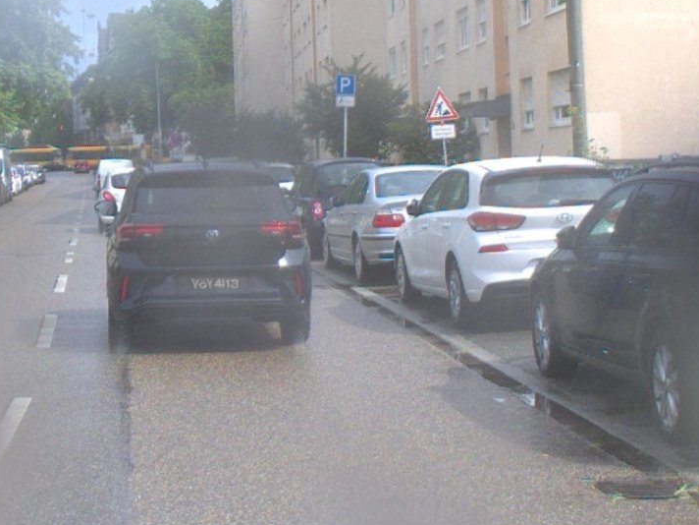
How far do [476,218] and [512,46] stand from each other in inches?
1276

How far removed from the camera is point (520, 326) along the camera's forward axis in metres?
14.7

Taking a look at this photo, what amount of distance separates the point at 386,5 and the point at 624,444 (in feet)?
218

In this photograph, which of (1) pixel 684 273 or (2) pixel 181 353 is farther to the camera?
(2) pixel 181 353

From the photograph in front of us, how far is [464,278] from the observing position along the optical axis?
14649 mm

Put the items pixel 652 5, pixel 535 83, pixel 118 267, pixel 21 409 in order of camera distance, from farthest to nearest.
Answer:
pixel 535 83, pixel 652 5, pixel 118 267, pixel 21 409

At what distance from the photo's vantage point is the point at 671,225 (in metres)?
8.68

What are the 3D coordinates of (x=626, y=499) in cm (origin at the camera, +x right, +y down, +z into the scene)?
(132, 108, 780)

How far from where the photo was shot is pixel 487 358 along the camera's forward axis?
41.6 ft

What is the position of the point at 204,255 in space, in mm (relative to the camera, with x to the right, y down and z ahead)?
(-1172, -58, 12794)

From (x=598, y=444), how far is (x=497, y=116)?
40.2 metres

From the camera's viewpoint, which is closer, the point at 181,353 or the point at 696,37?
the point at 181,353

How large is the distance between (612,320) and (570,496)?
3.78 ft

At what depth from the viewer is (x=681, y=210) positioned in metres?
8.32

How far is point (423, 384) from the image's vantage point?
37.6 feet

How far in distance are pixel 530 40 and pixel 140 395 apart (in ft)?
113

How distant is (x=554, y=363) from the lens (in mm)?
11683

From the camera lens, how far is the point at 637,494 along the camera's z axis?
7816mm

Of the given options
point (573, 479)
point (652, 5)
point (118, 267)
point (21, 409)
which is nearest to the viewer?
point (573, 479)

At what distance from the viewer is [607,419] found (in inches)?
389

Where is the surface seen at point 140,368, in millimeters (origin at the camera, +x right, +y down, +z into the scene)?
(-1638, 795, 12451)

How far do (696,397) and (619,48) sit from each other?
30.9 meters

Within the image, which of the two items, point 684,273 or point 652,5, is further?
point 652,5
